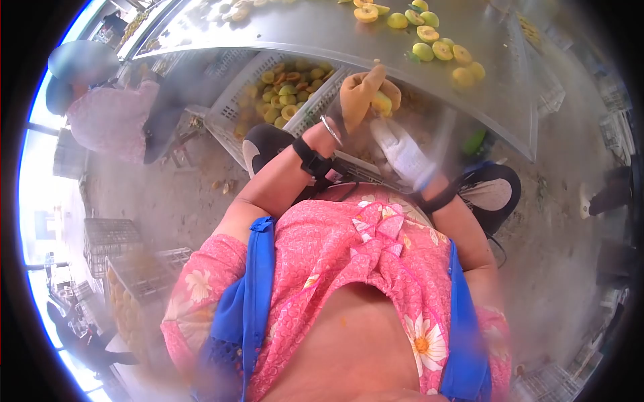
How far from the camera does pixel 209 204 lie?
0.911 m

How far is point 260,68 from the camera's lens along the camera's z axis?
26.70 inches

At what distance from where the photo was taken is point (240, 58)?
79.2cm

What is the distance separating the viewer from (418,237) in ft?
0.824

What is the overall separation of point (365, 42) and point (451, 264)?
572 millimetres

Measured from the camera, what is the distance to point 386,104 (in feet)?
0.999

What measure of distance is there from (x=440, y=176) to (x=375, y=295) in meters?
0.839

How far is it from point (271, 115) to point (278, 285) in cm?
65.2

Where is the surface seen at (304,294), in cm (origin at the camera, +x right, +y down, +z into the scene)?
(-2.1, 7.1, 14.0)

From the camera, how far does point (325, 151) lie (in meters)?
0.334

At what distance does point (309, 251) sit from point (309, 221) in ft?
0.144

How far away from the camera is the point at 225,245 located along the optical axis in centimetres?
19.5

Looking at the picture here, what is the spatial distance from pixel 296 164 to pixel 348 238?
0.520ft

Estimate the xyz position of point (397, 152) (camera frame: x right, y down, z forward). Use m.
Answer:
(0.101, -0.074, 0.301)

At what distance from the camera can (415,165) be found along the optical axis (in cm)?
30.5

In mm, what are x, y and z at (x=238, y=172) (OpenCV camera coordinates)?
(-439, -127, 889)

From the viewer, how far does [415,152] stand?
304 millimetres
